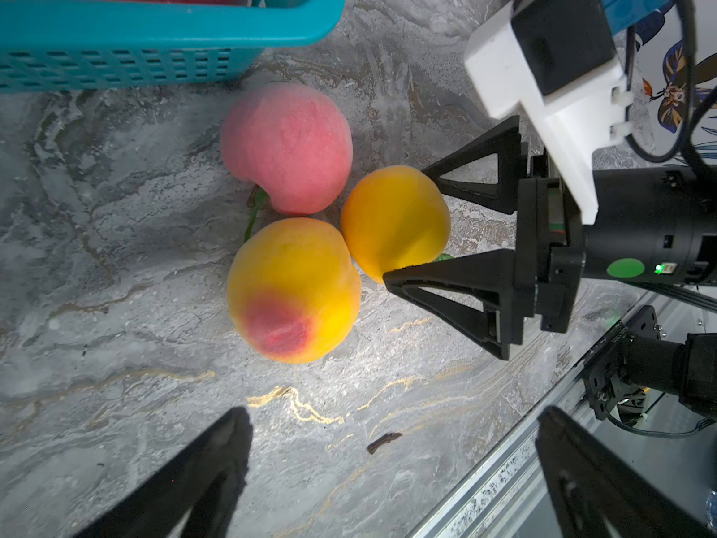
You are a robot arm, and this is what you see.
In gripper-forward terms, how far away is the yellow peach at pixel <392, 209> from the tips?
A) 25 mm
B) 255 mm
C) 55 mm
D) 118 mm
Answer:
D) 118 mm
